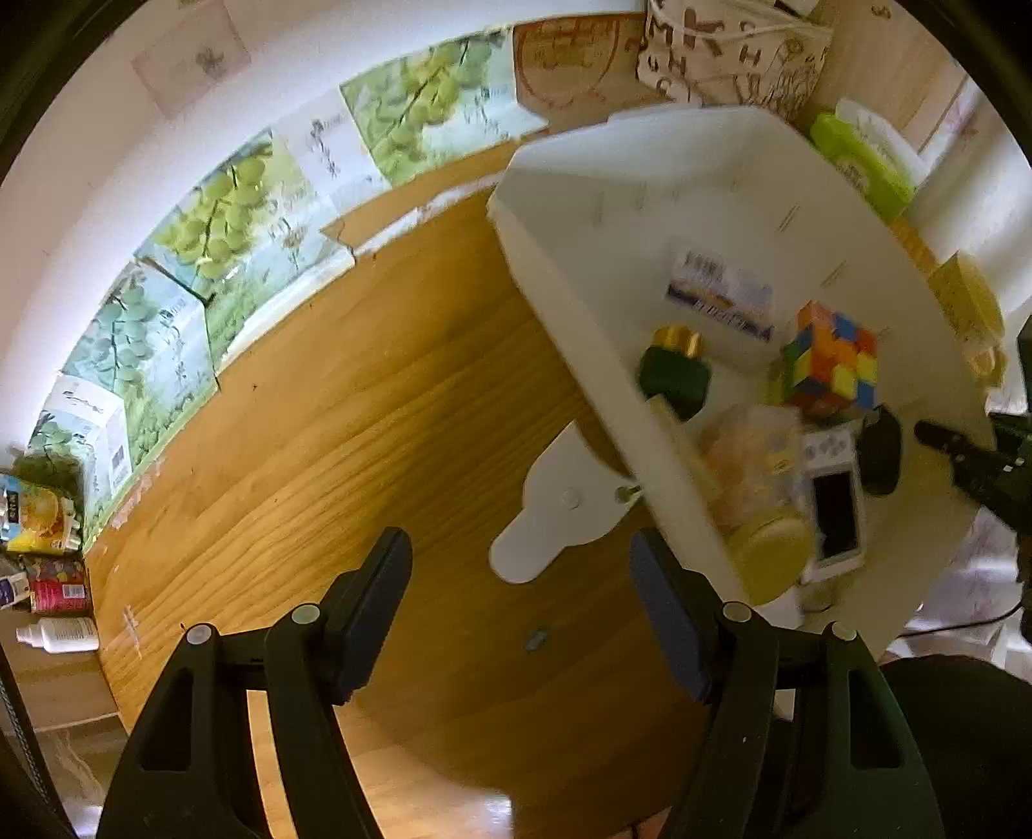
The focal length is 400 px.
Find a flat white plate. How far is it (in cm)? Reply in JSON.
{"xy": [554, 509], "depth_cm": 19.9}
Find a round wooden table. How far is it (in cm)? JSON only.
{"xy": [361, 452], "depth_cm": 23.2}
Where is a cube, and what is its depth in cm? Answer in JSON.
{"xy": [831, 361], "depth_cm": 16.4}
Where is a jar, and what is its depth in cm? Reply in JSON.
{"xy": [760, 490], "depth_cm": 16.4}
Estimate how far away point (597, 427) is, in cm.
22.4
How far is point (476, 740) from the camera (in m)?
0.187
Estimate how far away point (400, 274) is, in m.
0.260
